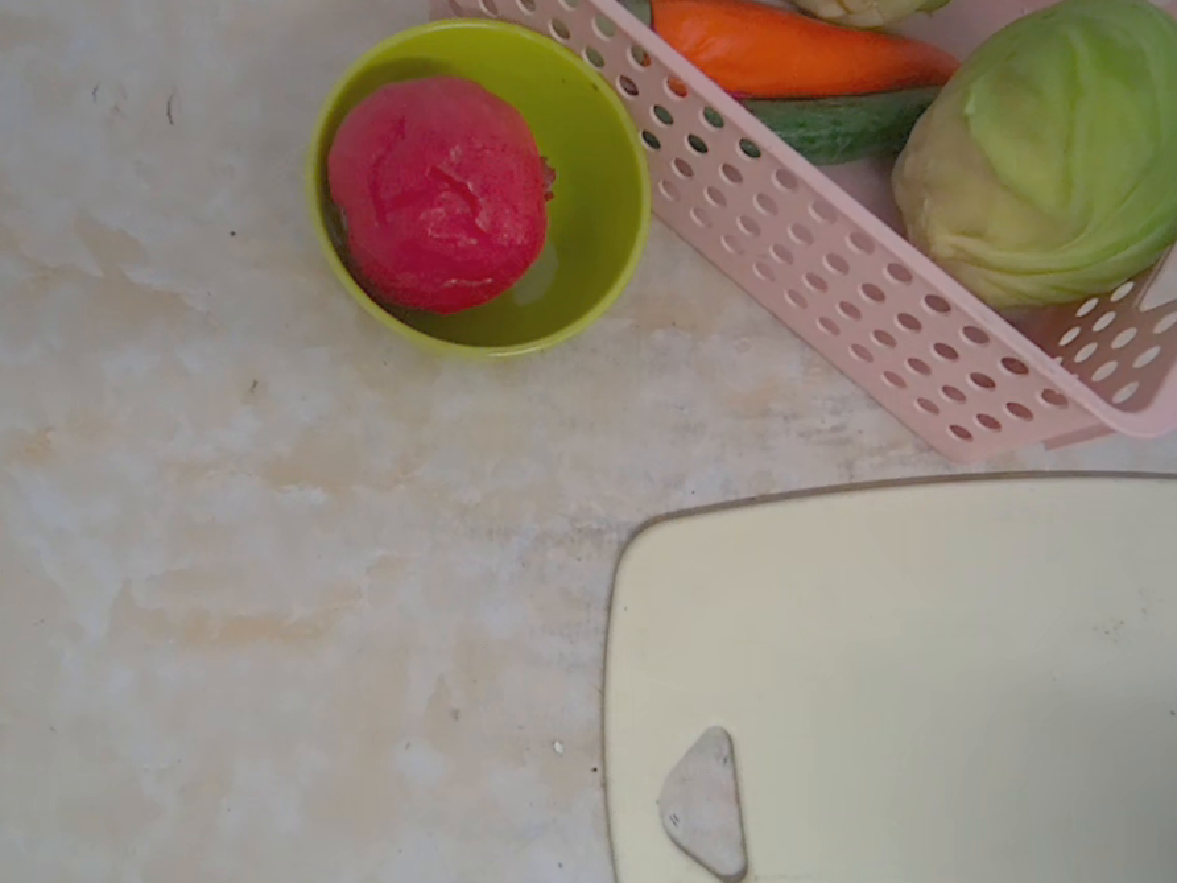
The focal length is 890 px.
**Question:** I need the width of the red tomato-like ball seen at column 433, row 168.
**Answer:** About 6.5 centimetres, judging by the image.

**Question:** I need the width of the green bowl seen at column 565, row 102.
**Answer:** About 11.0 centimetres, judging by the image.

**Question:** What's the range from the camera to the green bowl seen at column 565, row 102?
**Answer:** Close to 30.0 centimetres.

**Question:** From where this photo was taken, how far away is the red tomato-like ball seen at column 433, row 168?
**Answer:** The red tomato-like ball seen at column 433, row 168 sits about 26.1 centimetres away.

